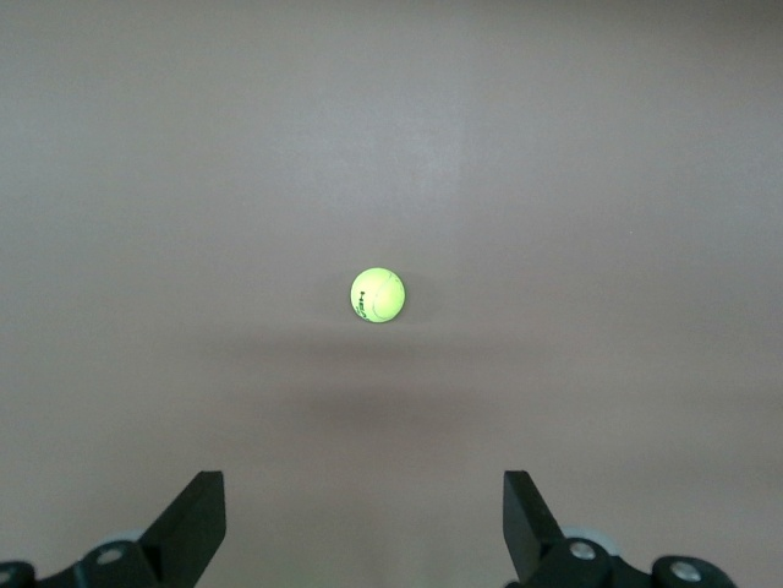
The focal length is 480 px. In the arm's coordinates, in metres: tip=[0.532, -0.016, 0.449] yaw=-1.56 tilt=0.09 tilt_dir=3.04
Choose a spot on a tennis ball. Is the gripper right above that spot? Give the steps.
Tennis ball: pixel (376, 290)
Going straight down, the gripper lands at: (390, 292)
Error right in the image ≈ -0.016 m
Error up in the image ≈ 0.003 m
Image right, in the arm's axes = (cos(yaw), sin(yaw)) = (cos(-1.56), sin(-1.56)) = (0.011, -1.000)
Image up, in the arm's axes = (-sin(yaw), cos(yaw)) = (1.000, 0.011)
Move = error right * image right + error up * image up = -0.016 * (0.011, -1.000) + 0.003 * (1.000, 0.011) = (0.003, 0.016) m
Target = tip + move = (0.532, -0.016) + (0.003, 0.016) = (0.535, 0.000) m
Length of the move = sqrt(0.003^2 + 0.016^2) = 0.016 m
Lined up (within 0.02 m)? 0.016 < 0.02, so yes
